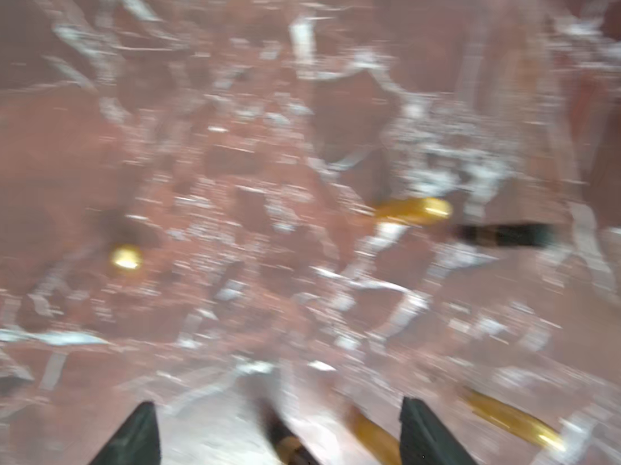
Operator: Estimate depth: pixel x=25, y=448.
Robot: around 224 mm
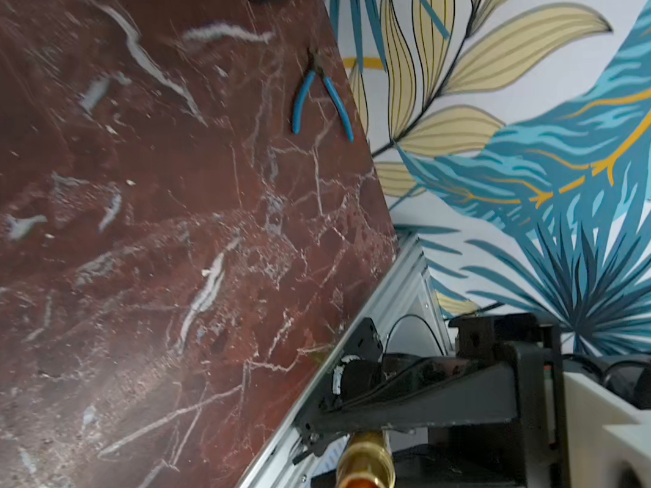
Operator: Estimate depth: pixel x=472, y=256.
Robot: around 735 mm
